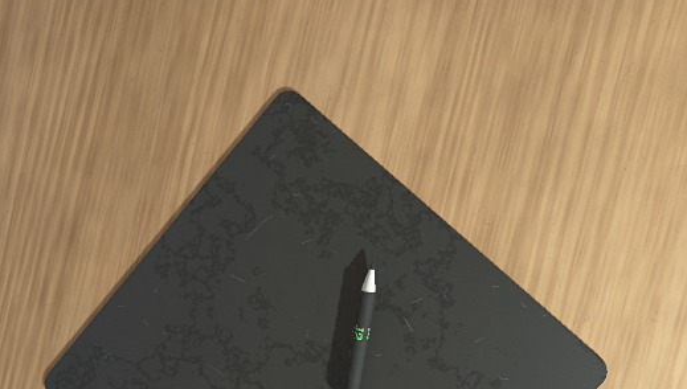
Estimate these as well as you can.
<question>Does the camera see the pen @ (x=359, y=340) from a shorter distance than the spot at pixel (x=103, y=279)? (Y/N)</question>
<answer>Y</answer>
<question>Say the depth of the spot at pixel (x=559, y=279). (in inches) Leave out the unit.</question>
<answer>14</answer>
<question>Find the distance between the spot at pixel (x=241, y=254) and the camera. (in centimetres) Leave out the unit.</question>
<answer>40</answer>
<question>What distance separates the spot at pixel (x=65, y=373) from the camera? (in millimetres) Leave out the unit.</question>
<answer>439</answer>
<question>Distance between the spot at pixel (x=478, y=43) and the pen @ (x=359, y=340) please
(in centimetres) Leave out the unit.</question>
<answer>21</answer>
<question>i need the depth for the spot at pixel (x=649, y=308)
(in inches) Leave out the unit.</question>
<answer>13</answer>
